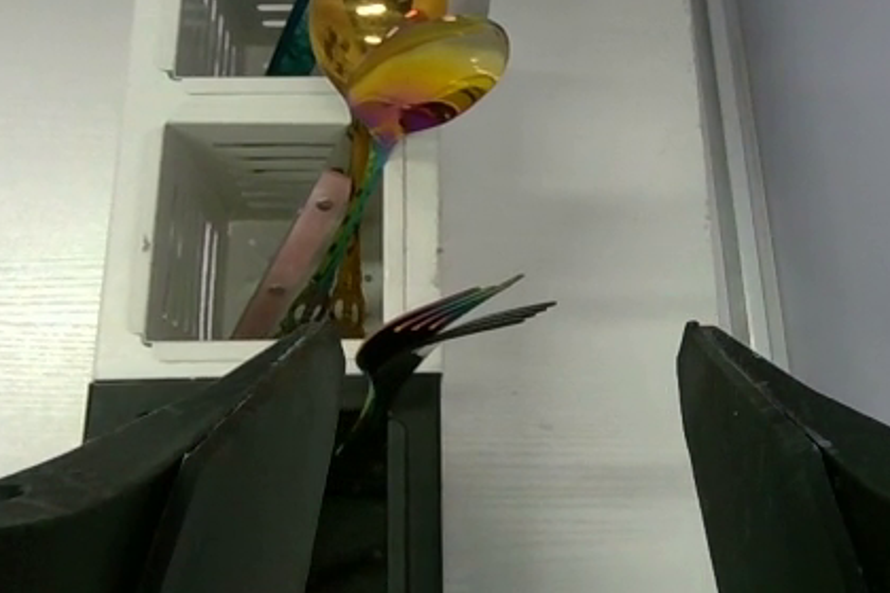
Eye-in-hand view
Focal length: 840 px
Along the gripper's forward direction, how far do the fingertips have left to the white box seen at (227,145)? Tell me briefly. The gripper's remaining advance to be level with the white box seen at (227,145) is 13.3cm.
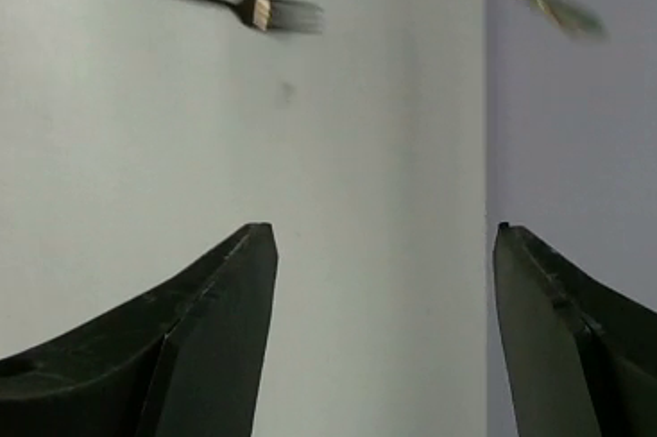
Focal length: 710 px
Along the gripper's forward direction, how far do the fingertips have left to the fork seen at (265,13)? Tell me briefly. The gripper's remaining advance to be level with the fork seen at (265,13) is 30.4cm.
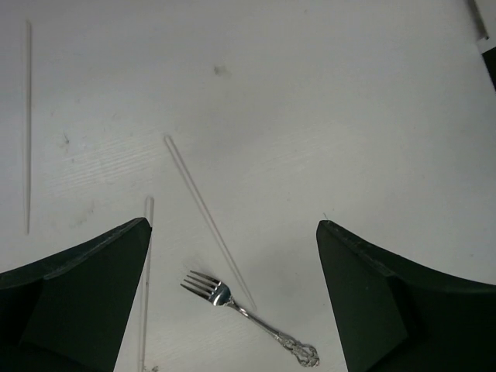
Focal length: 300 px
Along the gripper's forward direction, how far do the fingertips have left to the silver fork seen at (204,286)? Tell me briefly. The gripper's remaining advance to be level with the silver fork seen at (204,286) is 5.6cm.
